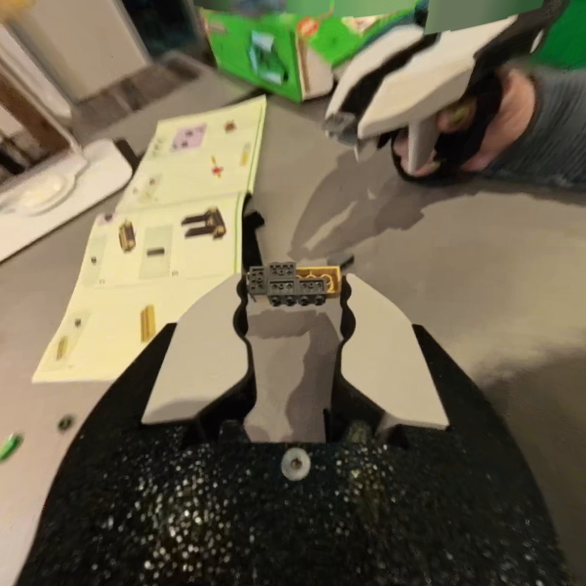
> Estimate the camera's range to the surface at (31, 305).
10.0 in.
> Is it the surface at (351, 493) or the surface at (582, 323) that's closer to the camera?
The surface at (351, 493).
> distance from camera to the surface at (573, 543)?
4.3 in.
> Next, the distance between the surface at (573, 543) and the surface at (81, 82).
162.1 in.
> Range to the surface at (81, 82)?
101.4 in.
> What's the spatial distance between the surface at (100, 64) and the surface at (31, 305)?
148.5 in.
